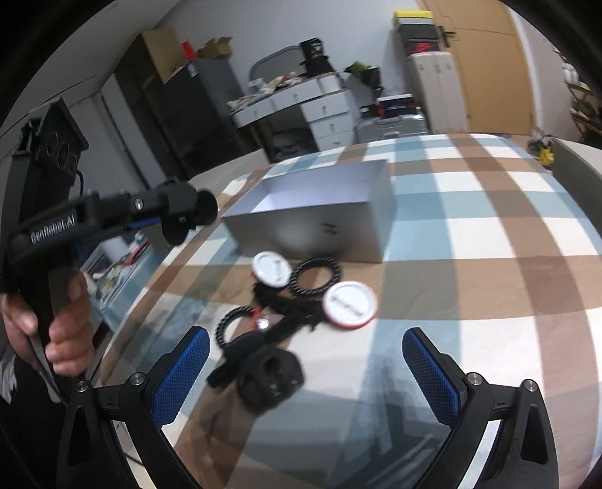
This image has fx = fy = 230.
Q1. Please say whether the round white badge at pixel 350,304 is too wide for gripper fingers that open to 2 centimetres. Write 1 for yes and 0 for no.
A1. 1

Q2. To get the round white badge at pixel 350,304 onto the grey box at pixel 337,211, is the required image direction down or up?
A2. up

